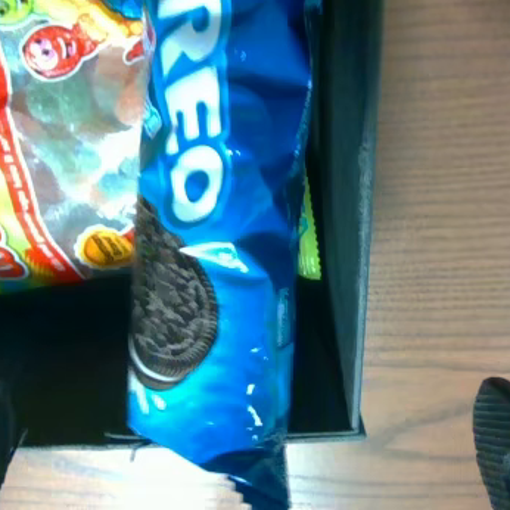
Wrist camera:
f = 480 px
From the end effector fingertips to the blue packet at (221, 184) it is 2.0 in.
